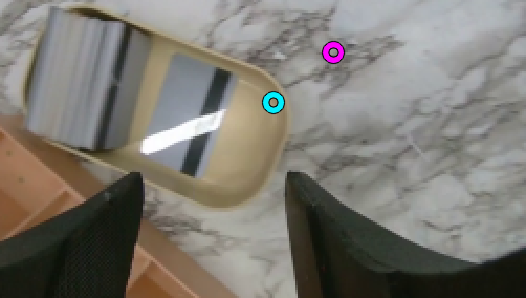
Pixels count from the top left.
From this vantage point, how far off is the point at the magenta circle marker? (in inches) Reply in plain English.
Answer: 11.9 in or so.
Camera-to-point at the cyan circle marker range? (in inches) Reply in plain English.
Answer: Approximately 12.0 in.
